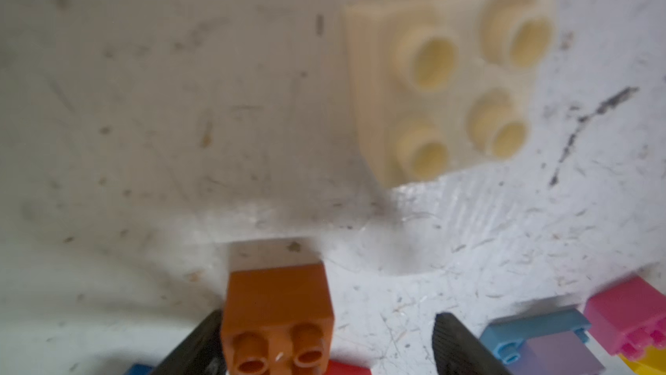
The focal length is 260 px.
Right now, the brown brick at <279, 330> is 3 centimetres from the gripper tips.
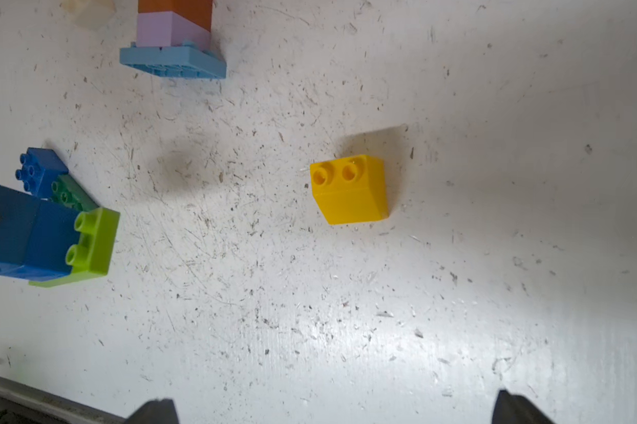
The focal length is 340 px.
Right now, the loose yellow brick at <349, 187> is 10 centimetres from the gripper tips.
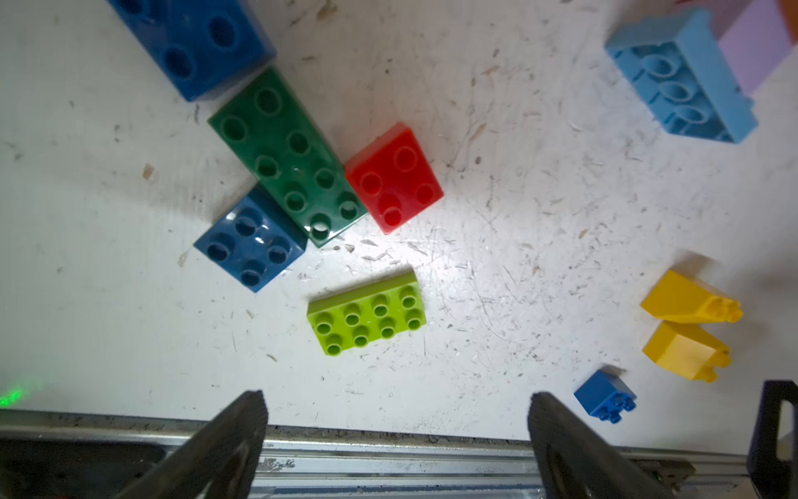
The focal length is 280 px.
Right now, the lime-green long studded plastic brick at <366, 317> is 7 centimetres from the gripper tips.
